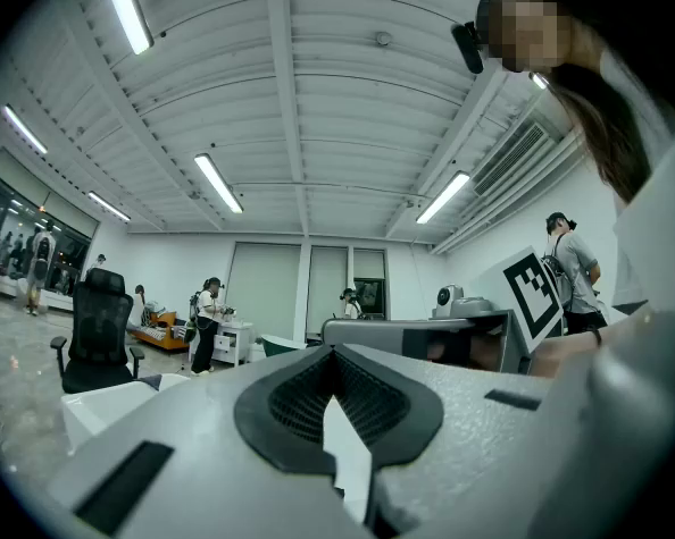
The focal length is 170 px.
<question>What's the depth of the spot at [401, 239] in this frame? Roughly is fine.</question>
<answer>3.6 m.</answer>
<question>Along the viewing direction, how far away is the spot at [377, 310]? Roughly is fine.</question>
<answer>3.5 m.</answer>
<question>Which is closest to the camera between the spot at [361, 215] and the spot at [293, 158]?</question>
<answer>The spot at [293, 158].</answer>
<question>the depth at the spot at [275, 260]? Roughly is fine.</question>
<answer>3.6 m.</answer>
<question>how far is it the spot at [377, 310] to the spot at [293, 158]
Roughly is fine.</question>
<answer>3.1 m.</answer>
<question>Calculate the distance from the spot at [401, 239] to the spot at [389, 245]. Roughly is fine.</question>
<answer>0.3 m.</answer>
<question>Estimate the distance between the camera and the spot at [186, 227]. Roughly is fine.</question>
<answer>3.2 m.</answer>
